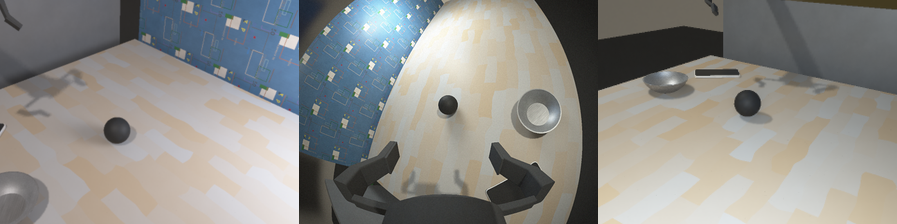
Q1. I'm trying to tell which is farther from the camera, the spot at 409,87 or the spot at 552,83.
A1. The spot at 409,87.

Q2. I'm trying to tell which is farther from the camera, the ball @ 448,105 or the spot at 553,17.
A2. The spot at 553,17.

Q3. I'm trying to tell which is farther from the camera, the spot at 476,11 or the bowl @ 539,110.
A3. The spot at 476,11.

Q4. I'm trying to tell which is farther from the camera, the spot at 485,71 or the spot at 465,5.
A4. The spot at 465,5.

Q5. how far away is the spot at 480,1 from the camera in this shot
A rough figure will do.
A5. 75 cm.

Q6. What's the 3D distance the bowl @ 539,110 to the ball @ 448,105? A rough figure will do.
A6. 28 cm.

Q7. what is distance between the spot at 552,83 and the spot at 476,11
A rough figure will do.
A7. 75 cm.

